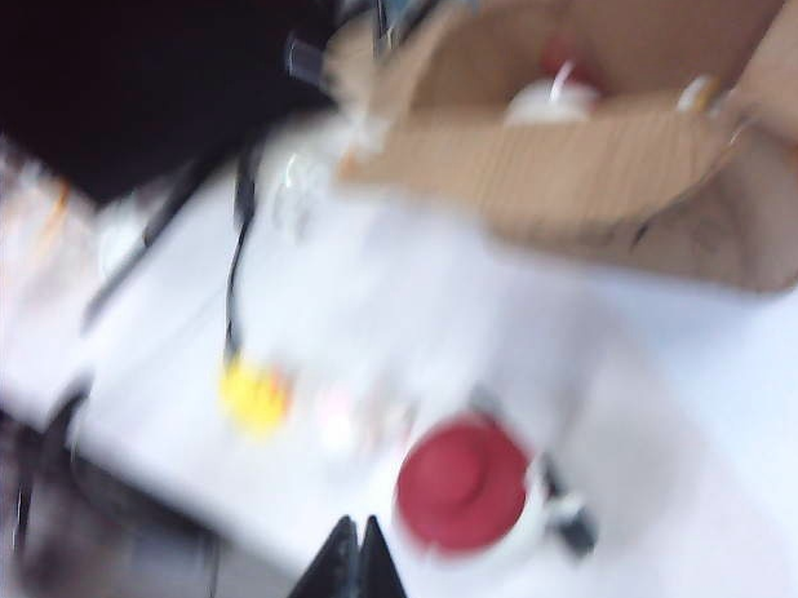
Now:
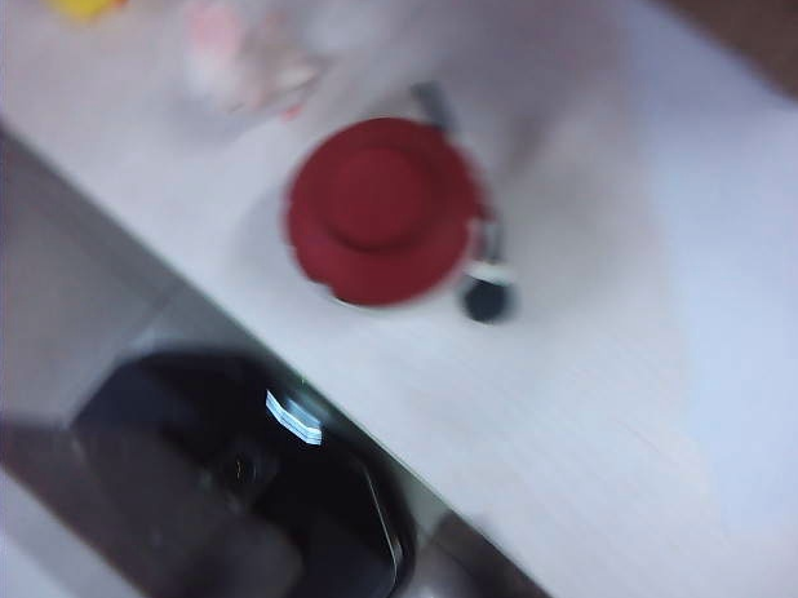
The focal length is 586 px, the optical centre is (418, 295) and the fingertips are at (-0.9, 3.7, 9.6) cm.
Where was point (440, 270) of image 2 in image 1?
[516, 511]
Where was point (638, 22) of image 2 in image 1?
[618, 294]
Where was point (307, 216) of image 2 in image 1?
[411, 498]
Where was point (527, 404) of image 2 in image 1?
out of view
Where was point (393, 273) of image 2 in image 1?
[477, 517]
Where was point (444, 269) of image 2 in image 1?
[519, 509]
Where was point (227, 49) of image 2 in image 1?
[345, 413]
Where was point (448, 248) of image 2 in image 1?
[512, 488]
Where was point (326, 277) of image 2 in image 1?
[433, 536]
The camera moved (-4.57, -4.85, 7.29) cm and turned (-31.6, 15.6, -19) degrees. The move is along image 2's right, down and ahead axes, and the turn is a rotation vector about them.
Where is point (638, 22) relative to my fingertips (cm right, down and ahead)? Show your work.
In image 1: (618, 294)
Lens distortion: small
Corrected for the turn = (618, 294) rotated by (31.6, -15.6, 19) degrees = (512, -2)
Shift in x = 512 − 638 = -126 px
Pixels from centre = 512 − 418 = 94 px
Depth = (focal length × move right − pixels from centre × move ahead) ÷ shift = (586 × (-4.57) − 94 × 7.29) ÷ (-126) = (-2678.02 − 685.26) ÷ (-126) = -3363.28 ÷ (-126) = 26.7 cm
Right of the camera = (x − centre x) × depth ÷ focal length = (638 − 418) × 26.7 ÷ 586 = 10.0 cm
Down from the camera = (y − centre y) × depth ÷ focal length = (22 − 295) × 26.7 ÷ 586 = -12.4 cm
Offset = (right, down, depth) − fingertips = (10.0, -12.4, 26.7) − (-0.9, 3.7, 9.6) = (10.9, -16.1, 17.1) cm
Between the fingers? no
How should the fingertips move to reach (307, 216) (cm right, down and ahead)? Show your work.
In image 1: (411, 498)
Lens distortion: small
Corrected for the turn = (411, 498) rotated by (31.6, -15.6, 19) degrees = (235, 129)
Shift in y = 129 − 216 = -87 px
Pixels from centre = 129 − 295 = -166 px
Depth = (focal length × move down − pixels from centre × move ahead) ÷ shift = (586 × (-4.85) − (-166) × 7.29) ÷ (-87) = (-2842.1 − (-1210.14)) ÷ (-87) = -1631.96 ÷ (-87) = 18.8 cm
Right of the camera = (x − centre x) × depth ÷ focal length = (307 − 418) × 18.8 ÷ 586 = -3.6 cm
Down from the camera = (y − centre y) × depth ÷ focal length = (216 − 295) × 18.8 ÷ 586 = -2.5 cm
Offset = (right, down, depth) − fingertips = (-3.6, -2.5, 18.8) − (-0.9, 3.7, 9.6) = (-2.7, -6.2, 9.2) cm
Between the fingers? no
